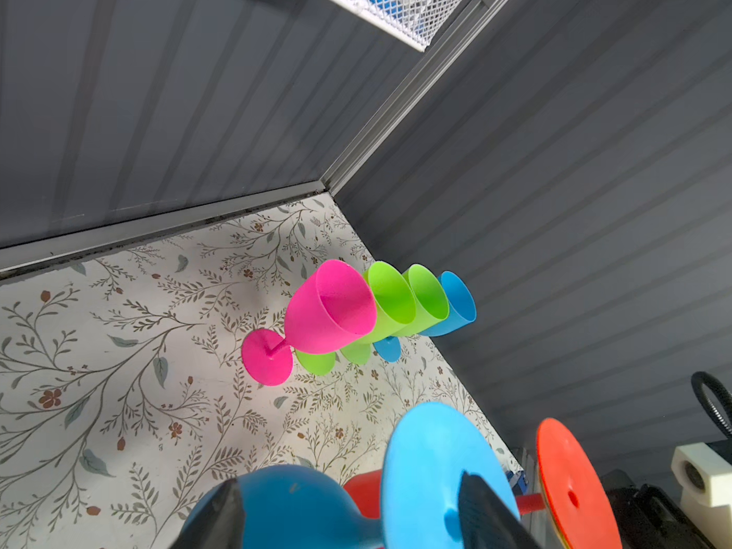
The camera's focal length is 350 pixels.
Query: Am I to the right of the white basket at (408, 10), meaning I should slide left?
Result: No.
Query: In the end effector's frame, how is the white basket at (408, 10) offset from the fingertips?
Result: Right by 4.1 cm, up by 14.2 cm, forward by 22.4 cm.
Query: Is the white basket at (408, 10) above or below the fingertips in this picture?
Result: Above.
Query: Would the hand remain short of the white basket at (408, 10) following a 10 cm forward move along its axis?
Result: Yes.
